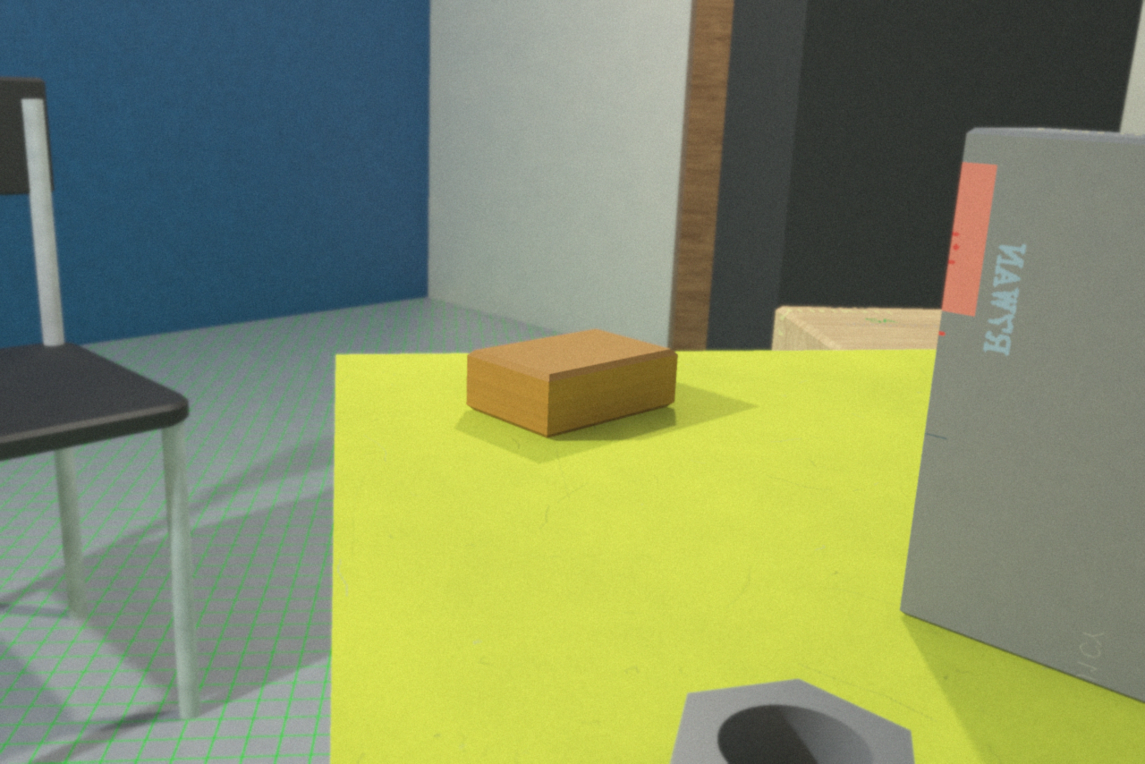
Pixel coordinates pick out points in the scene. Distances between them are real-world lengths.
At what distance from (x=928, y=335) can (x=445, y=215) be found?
394.2cm

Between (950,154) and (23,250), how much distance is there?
9.259 ft

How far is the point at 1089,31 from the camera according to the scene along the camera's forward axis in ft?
4.516

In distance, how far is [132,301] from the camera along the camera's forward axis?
137.47 inches

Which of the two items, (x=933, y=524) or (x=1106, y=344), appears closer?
(x=1106, y=344)

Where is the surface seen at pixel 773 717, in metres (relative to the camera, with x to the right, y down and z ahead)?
(0.024, 0.040, 0.125)

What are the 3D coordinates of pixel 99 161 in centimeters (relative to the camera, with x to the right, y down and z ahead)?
(-147.8, -68.9, 331.7)

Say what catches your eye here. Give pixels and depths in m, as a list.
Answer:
- block (570,381): 0.256 m

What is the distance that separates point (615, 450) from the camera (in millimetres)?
251

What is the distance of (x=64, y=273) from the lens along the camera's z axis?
3.315 m

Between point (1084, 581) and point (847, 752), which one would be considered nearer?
point (847, 752)

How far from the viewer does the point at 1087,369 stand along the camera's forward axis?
150 mm

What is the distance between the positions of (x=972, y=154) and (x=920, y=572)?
2.63 inches

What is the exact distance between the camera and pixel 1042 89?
1.390 meters

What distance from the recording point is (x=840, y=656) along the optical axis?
163mm

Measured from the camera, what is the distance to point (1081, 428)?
0.152 meters

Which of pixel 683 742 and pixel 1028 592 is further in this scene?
pixel 1028 592

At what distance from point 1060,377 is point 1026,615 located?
1.48 inches
